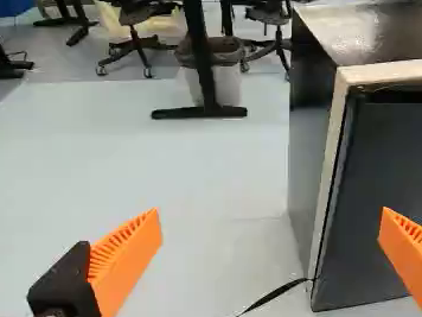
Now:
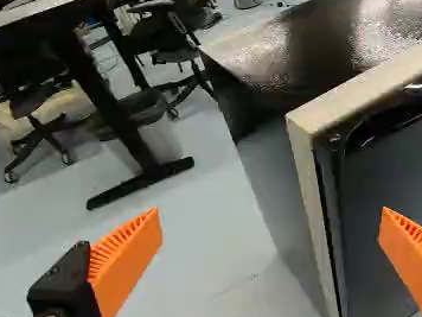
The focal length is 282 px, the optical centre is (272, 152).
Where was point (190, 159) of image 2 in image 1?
[244, 110]
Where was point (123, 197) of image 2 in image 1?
[181, 119]
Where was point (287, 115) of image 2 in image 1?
[338, 68]
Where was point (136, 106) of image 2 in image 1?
[221, 46]
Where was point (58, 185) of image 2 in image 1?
[134, 91]
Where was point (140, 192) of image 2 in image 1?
[195, 121]
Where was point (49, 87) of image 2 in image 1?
[153, 8]
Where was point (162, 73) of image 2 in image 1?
[248, 29]
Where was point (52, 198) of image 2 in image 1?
[126, 99]
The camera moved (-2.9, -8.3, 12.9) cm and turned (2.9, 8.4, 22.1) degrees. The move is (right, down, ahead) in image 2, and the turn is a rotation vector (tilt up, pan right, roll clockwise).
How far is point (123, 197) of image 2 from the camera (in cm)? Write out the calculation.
In image 1: (181, 119)
Lens distortion: small
Without the rotation = (181, 119) rotated by (-2.9, -8.4, -22.1) degrees = (130, 178)
Disparity in y = 178 - 197 = -19 px
Pixels from centre = 178 - 152 = 26 px
Depth = (focal length * move down - pixels from centre * move ahead) / disparity = (282 * (-8.3) - 26 * 12.9) / (-19) = (-2340.6 - 335.4) / (-19) = -2676 / (-19) = 140.8 cm
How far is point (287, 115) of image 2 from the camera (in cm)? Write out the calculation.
In image 1: (338, 68)
Lens distortion: small
Without the rotation = (338, 68) rotated by (-2.9, -8.4, -22.1) degrees = (263, 74)
Disparity in y = 74 - 115 = -41 px
Pixels from centre = 74 - 152 = -78 px
Depth = (focal length * move down - pixels from centre * move ahead) / disparity = (282 * (-8.3) - (-78) * 12.9) / (-41) = (-2340.6 - (-1006.2)) / (-41) = -1334.4 / (-41) = 32.5 cm
